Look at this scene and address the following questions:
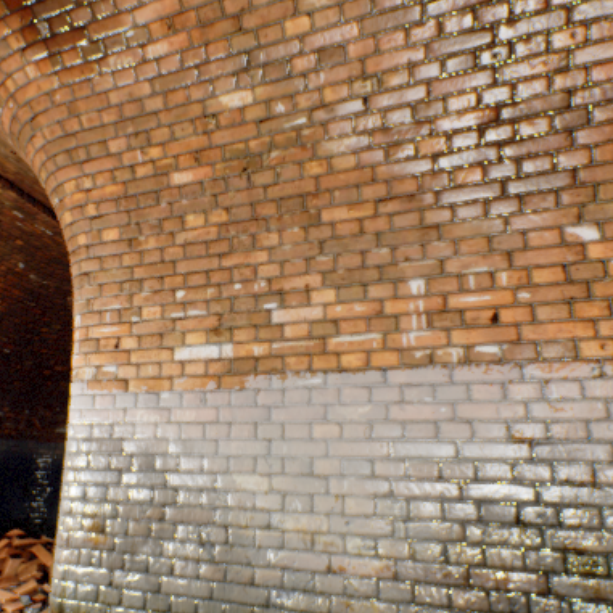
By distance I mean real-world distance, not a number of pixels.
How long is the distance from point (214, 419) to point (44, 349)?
6927 millimetres

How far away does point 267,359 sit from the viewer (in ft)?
9.58

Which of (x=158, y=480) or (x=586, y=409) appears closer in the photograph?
(x=586, y=409)

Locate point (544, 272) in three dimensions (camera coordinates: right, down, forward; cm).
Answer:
(112, -15, 270)

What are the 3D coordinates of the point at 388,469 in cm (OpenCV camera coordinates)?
(39, 81, 261)

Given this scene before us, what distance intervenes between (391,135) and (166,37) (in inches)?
56.0

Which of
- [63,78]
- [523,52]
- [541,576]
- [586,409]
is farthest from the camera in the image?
[63,78]

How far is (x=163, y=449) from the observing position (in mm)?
2914

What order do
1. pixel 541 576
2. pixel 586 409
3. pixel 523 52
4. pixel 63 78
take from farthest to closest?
pixel 63 78, pixel 523 52, pixel 586 409, pixel 541 576

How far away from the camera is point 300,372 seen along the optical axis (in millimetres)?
2858

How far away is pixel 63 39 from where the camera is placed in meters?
3.05

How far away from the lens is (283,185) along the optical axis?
3.06 meters

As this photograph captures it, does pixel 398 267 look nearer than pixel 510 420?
No

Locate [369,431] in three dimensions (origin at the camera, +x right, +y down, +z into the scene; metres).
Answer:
(0.30, 0.65, 2.68)

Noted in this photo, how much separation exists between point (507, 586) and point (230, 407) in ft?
5.10

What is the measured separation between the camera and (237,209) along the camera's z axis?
313 cm

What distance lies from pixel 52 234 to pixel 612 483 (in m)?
6.26

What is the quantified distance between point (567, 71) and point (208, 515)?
2.88 metres

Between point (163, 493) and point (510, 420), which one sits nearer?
point (510, 420)

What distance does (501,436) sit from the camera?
2.55m

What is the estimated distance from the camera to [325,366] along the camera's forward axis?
2835 mm

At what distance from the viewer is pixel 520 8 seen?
2.69 meters

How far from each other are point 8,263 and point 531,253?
6817mm
